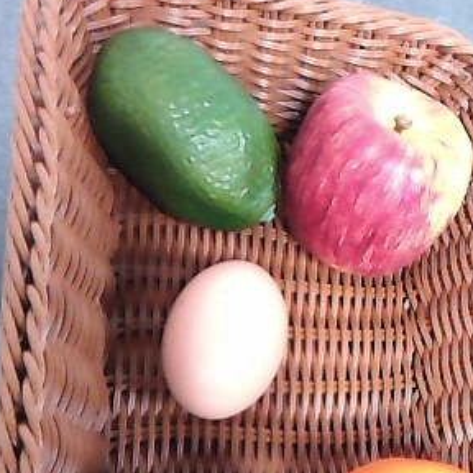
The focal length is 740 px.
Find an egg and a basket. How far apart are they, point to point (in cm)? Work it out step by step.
Egg: at (224, 339), depth ~ 25.6 cm
Basket: at (50, 327), depth ~ 22.8 cm
Gap in the image plane ~ 5.0 cm
Depth gap = 25.6 - 22.8 = 2.8 cm
Straight-line distance = sqrt(gap in the image plane**2 + depth gap**2) = sqrt(5.0**2 + 2.8**2) = 5.7 cm
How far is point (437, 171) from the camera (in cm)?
27.6
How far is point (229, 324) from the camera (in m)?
0.258
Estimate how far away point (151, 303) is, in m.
0.294
